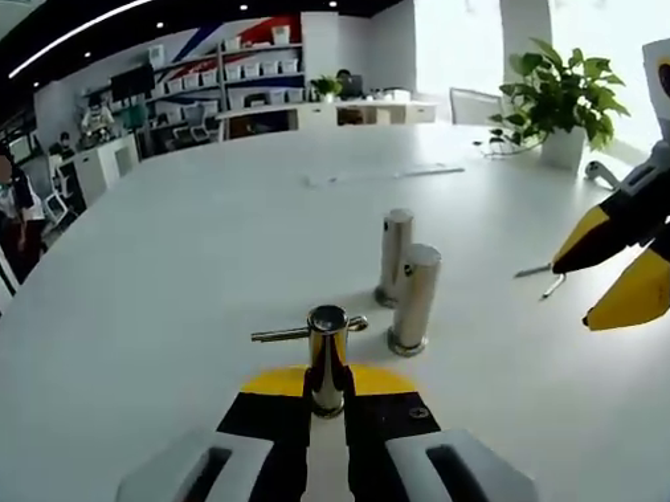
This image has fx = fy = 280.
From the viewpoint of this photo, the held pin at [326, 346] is 92 mm away.
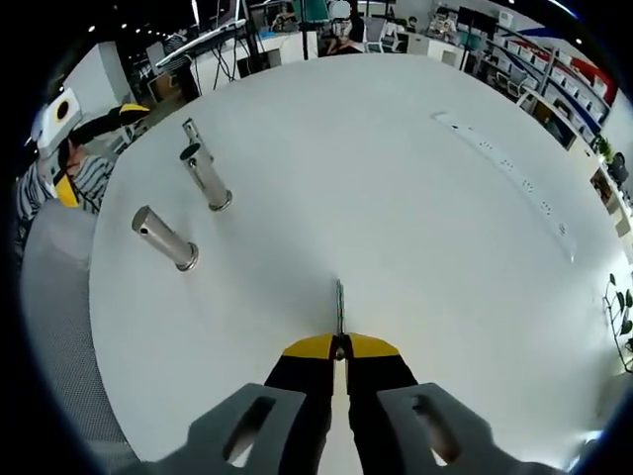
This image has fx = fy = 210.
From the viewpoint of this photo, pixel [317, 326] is 129 mm away.
